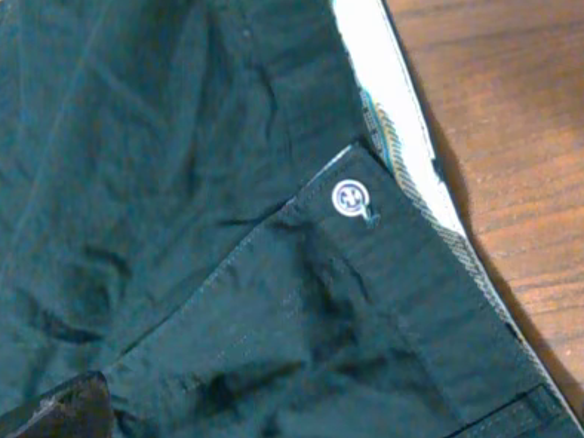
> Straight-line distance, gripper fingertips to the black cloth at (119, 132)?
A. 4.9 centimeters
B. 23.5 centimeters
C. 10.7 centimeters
B.
